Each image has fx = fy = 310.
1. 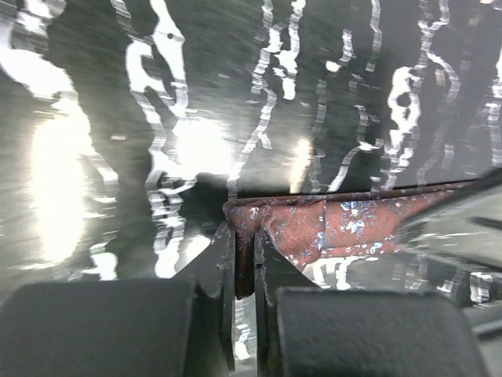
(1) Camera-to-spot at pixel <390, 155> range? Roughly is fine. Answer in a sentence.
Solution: Measured from the camera, the spot at pixel <390, 155> is 218 mm away.
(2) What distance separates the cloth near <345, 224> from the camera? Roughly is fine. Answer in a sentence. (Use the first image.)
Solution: The cloth near <345, 224> lies at roughly 199 mm from the camera.
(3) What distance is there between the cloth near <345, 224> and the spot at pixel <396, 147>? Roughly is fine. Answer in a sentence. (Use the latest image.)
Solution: A straight line from the cloth near <345, 224> to the spot at pixel <396, 147> would be 71 mm long.
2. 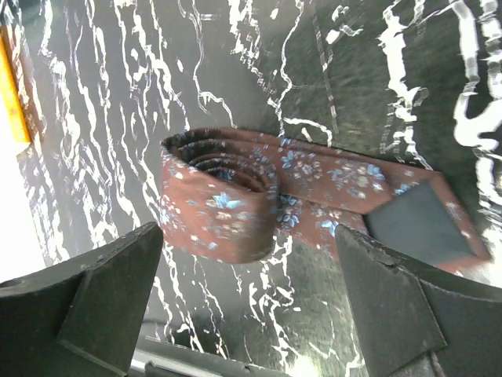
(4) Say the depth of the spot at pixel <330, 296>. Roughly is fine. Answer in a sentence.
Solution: From the viewpoint of this photo, the spot at pixel <330, 296> is 231 mm away.
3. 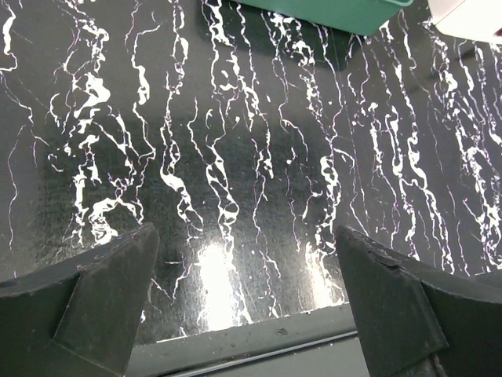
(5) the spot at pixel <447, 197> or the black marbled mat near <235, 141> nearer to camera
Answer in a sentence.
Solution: Of the spot at pixel <447, 197> and the black marbled mat near <235, 141>, the camera is closer to the black marbled mat near <235, 141>.
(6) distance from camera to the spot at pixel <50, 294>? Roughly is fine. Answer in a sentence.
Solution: The estimated depth of the spot at pixel <50, 294> from the camera is 68 mm.
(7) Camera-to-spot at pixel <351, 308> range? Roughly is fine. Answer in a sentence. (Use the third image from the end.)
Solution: The picture puts the spot at pixel <351, 308> at a depth of 36 mm.
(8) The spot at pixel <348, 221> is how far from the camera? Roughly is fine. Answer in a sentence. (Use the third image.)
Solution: The distance between the lens and the spot at pixel <348, 221> is 432 mm.
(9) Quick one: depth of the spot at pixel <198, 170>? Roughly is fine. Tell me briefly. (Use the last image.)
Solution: The depth of the spot at pixel <198, 170> is 379 mm.
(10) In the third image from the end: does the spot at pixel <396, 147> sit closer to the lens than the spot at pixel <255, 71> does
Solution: no
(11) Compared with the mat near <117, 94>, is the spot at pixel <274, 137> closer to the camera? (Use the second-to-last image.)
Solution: yes
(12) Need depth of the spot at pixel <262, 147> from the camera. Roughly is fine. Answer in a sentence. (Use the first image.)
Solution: From the look of it, the spot at pixel <262, 147> is 184 mm from the camera.
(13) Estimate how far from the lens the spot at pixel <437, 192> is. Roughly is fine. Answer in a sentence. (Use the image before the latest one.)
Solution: The spot at pixel <437, 192> has a depth from the camera of 177 mm.
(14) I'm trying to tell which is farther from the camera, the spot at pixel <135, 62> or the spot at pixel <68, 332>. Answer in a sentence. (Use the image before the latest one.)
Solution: Out of the spot at pixel <135, 62> and the spot at pixel <68, 332>, the one further from the camera is the spot at pixel <135, 62>.
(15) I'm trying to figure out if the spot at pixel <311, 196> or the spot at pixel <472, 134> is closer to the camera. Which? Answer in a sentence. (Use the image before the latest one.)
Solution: Of the two, the spot at pixel <311, 196> and the spot at pixel <472, 134>, the one nearest the camera is the spot at pixel <472, 134>.
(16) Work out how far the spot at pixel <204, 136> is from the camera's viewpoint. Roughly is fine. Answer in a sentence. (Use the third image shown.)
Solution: The picture puts the spot at pixel <204, 136> at a depth of 391 mm.
